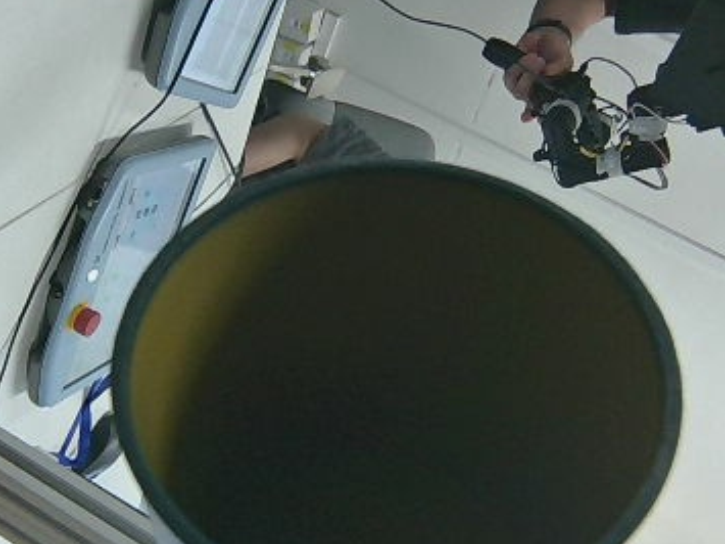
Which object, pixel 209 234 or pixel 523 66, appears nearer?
pixel 209 234

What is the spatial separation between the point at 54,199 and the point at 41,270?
85 millimetres

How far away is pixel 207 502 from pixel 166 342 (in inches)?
1.81

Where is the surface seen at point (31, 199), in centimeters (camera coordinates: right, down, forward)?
(-28.6, -6.3, 81.0)

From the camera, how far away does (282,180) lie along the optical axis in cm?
14.3

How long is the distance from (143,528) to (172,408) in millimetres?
456

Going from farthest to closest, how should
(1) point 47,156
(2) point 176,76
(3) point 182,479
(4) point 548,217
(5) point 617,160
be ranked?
(5) point 617,160 > (2) point 176,76 > (1) point 47,156 > (3) point 182,479 > (4) point 548,217

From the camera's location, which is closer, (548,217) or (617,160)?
(548,217)

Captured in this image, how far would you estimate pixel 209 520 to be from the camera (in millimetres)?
174

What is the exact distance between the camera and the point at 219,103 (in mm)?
1023

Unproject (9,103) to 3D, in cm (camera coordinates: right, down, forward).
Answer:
(-26.7, -12.8, 70.8)

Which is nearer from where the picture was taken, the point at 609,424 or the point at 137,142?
the point at 609,424

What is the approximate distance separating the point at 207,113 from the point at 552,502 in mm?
970

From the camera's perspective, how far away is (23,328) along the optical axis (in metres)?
0.913

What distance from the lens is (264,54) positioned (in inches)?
45.07

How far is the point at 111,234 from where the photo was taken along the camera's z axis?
3.084 feet

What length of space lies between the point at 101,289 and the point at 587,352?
88.0 cm

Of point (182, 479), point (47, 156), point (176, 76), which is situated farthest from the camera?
point (176, 76)

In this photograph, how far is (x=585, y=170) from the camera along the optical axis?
108.1cm

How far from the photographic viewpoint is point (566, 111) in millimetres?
1088

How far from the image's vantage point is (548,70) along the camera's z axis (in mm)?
1199

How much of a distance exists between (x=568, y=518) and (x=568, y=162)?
970mm

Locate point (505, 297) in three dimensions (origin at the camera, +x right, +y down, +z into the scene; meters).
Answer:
(0.022, 0.004, 0.150)
